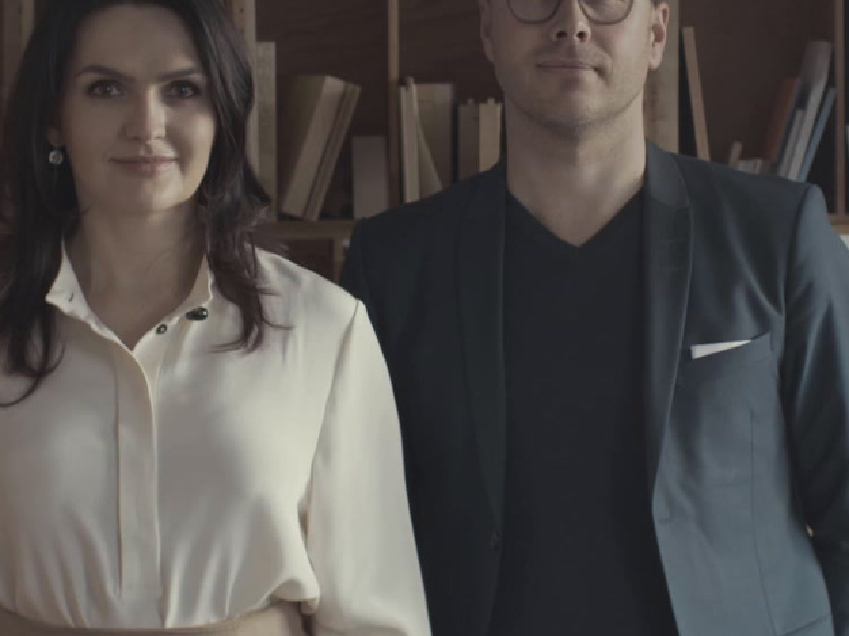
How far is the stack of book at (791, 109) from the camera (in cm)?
276.4
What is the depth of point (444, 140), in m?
2.752
